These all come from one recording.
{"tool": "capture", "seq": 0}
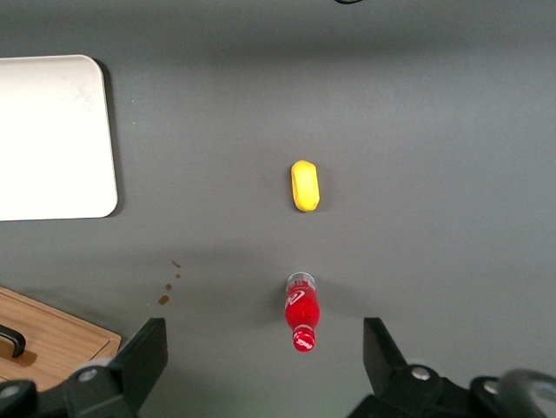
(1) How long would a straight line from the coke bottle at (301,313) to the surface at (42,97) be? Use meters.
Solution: 0.551 metres
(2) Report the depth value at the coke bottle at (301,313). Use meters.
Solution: 0.460 metres
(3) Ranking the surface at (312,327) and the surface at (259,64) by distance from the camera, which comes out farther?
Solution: the surface at (259,64)
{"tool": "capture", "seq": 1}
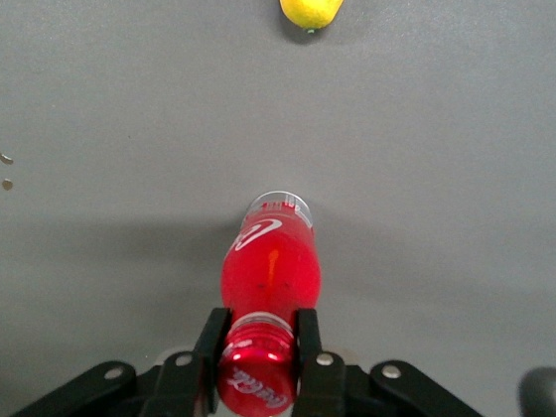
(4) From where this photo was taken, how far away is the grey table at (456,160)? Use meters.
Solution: 0.286 metres
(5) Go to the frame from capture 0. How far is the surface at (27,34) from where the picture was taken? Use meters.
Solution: 0.543 metres
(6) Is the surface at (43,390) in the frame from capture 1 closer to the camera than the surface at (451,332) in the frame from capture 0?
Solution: yes
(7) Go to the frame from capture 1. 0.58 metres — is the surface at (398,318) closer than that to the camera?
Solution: yes
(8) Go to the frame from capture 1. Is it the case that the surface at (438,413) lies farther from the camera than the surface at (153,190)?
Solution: no
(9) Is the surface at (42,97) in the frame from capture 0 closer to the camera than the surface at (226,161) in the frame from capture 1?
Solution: no
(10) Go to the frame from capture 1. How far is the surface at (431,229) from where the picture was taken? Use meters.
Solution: 0.300 metres
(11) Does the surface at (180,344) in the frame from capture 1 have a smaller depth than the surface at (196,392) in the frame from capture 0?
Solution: yes
